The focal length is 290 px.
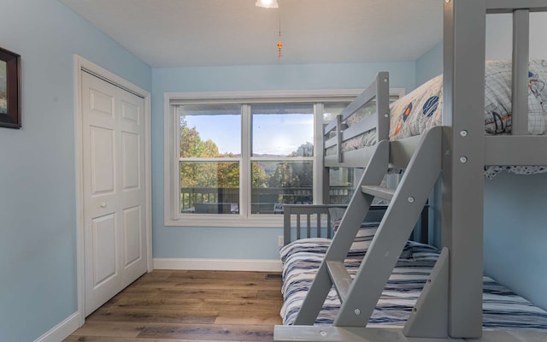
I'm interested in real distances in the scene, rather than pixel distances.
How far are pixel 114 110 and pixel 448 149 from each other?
2.76 m

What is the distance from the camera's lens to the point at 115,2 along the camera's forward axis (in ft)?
6.63

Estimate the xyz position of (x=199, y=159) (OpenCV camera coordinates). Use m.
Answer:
(-0.87, -0.14, 3.44)

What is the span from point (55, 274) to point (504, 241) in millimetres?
2944

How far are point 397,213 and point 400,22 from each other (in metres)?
2.12

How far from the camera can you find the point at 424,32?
8.20ft

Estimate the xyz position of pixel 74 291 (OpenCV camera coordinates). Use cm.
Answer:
(-147, 89, 216)

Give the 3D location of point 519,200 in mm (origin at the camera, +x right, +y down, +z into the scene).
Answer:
(1451, 174, 1722)

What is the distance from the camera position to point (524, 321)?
4.27 feet

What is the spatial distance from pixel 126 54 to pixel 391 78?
275 centimetres

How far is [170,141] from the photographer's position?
3.37 m

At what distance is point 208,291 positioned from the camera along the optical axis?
9.05 feet

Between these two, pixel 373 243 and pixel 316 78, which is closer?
pixel 373 243

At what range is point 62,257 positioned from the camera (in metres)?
2.04

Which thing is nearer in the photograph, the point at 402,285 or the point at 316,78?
the point at 402,285

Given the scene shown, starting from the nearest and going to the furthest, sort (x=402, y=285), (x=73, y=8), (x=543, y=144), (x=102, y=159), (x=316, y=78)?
(x=543, y=144) → (x=402, y=285) → (x=73, y=8) → (x=102, y=159) → (x=316, y=78)

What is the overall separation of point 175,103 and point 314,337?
10.2ft

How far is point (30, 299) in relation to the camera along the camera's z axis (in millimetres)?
1775

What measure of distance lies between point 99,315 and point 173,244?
109 cm

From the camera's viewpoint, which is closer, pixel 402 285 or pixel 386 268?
pixel 386 268

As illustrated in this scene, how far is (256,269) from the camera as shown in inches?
129

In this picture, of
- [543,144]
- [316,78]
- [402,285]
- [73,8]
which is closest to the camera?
[543,144]

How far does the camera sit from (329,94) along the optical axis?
3.18m
